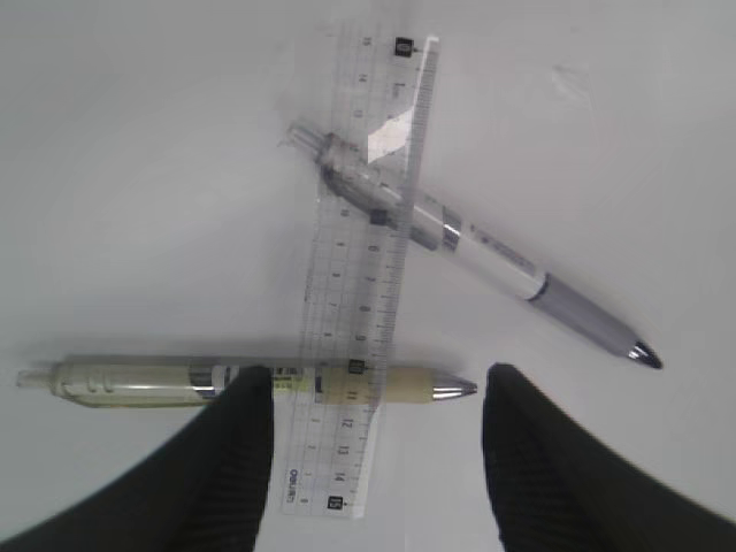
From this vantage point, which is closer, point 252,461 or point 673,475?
point 252,461

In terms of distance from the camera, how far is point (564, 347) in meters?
0.198

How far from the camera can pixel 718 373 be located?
0.673ft

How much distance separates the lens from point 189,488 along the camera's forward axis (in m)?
0.075

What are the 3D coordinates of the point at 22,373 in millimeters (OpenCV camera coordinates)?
(-112, 37, 184)

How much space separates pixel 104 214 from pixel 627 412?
0.190m

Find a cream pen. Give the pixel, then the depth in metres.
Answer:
(139,377), 0.182 metres

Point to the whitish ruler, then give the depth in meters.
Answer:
(362,277), 0.182 meters

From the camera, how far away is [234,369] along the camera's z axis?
186 millimetres

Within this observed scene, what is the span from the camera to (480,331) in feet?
0.636

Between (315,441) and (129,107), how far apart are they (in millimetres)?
122

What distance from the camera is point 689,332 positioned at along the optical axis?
0.657 ft

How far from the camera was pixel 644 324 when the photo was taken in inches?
7.80

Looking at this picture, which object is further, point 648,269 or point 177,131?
point 648,269

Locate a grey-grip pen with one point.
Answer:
(495, 259)

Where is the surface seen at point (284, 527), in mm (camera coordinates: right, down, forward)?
(-30, 97, 206)

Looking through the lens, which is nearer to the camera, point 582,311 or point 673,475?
point 582,311

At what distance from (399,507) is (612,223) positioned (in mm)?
125

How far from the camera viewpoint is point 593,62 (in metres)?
0.177

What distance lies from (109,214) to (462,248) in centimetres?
11.1
